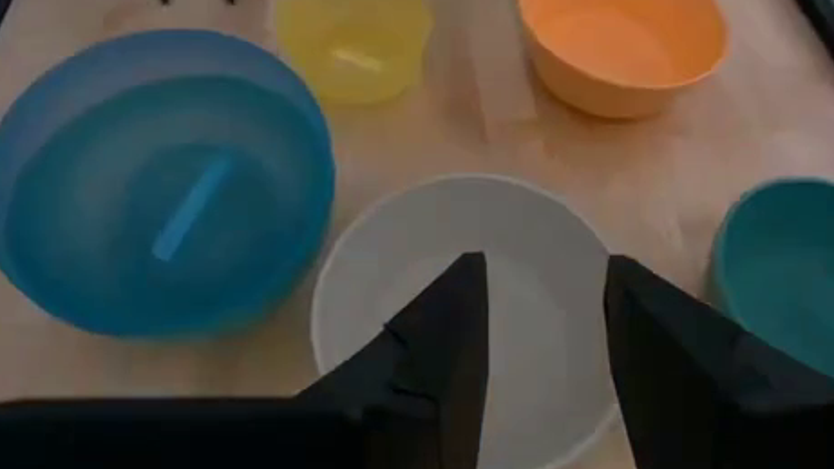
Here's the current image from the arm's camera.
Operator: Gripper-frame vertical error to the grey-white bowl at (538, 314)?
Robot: 0.158 m down
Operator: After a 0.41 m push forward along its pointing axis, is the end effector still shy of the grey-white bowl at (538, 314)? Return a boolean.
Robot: false
